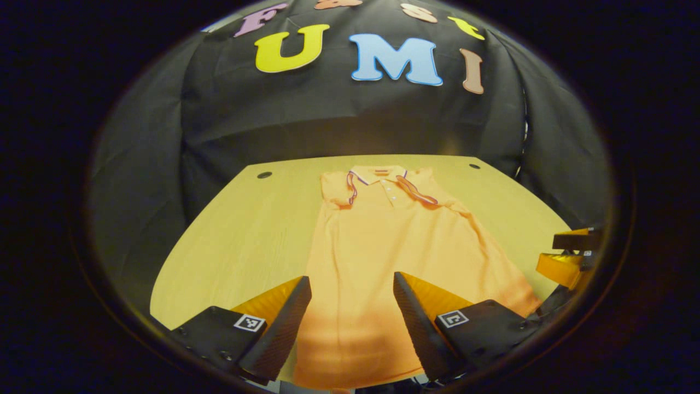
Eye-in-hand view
What is the true 3D distance from the chest at (419,193) to the orange polo shirt at (377,246) in m? Tell me briefly.
Close to 0.192 meters.
Any idea how far the table at (246,229) is from pixel (253,213) in m? Tell me briefly.
Best guess: 0.067 meters.
Can you tell if the table at (246,229) is more than 0.7 meters away from the camera? (yes/no)
no
Can you see whether the orange polo shirt at (377,246) or the chest at (419,193) is farther from the camera? Tell me briefly.
the chest
Depth of pixel (264,153) from the viewer in m? Tell me briefly.
Close to 0.696 meters.
